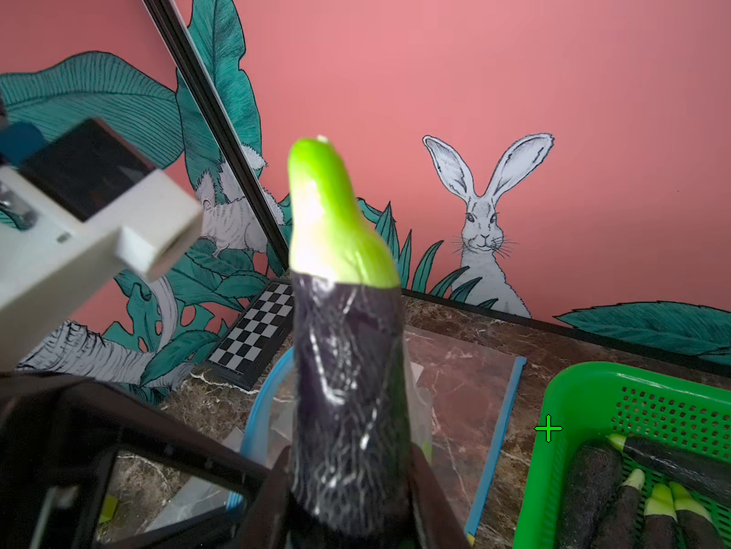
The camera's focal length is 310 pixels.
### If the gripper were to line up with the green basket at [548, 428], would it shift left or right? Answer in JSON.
{"value": "right"}

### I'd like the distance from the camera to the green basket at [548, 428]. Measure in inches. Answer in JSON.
{"value_in": 12.4}

